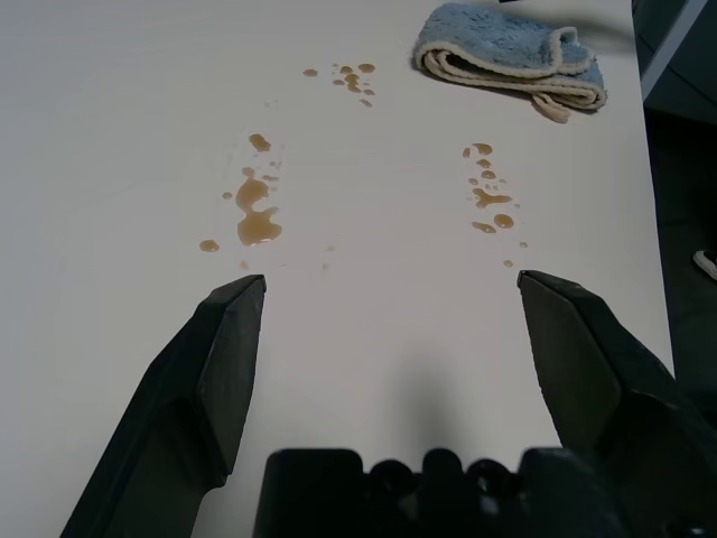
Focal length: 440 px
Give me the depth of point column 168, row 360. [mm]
88
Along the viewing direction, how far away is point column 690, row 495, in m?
0.067
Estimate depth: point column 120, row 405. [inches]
7.0
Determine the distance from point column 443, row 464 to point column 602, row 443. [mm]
38
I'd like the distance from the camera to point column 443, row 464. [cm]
6.5
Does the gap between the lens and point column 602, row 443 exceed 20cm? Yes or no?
no
